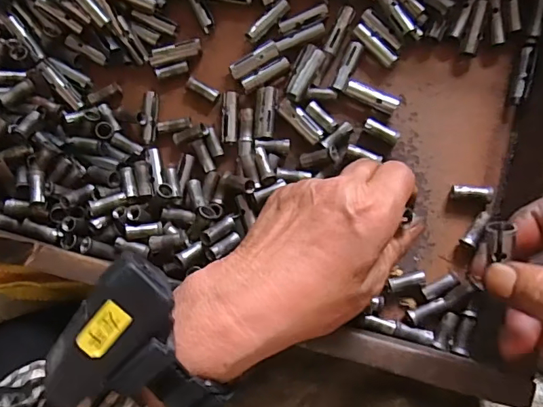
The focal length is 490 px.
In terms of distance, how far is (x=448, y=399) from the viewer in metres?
0.328

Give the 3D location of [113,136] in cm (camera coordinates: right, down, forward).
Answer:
(-11.5, -4.9, 34.7)

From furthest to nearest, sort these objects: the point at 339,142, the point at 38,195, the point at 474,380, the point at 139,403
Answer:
the point at 339,142, the point at 38,195, the point at 474,380, the point at 139,403

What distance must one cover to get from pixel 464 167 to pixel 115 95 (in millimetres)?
255

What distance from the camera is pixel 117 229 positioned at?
319 mm

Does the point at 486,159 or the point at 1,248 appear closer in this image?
the point at 1,248

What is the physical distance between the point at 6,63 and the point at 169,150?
135mm

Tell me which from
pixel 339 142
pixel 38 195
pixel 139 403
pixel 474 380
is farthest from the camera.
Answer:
pixel 339 142

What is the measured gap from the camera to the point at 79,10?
349 mm

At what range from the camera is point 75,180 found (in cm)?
33.2

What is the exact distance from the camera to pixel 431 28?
35.2 cm

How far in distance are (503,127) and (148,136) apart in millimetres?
247

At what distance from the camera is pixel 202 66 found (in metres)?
0.364

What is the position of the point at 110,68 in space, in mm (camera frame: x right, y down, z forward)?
(-121, -101, 358)

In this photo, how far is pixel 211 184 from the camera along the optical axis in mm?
342

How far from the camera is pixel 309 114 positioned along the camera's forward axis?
346 millimetres

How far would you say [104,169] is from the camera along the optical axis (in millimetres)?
335

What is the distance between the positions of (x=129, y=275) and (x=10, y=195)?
17.1cm

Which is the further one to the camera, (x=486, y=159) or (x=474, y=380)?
(x=486, y=159)

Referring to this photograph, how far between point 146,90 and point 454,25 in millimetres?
223

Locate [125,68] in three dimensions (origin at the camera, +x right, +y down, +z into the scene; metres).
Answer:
(-0.110, -0.101, 0.359)

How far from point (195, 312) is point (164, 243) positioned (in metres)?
0.087

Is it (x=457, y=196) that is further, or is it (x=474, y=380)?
(x=457, y=196)
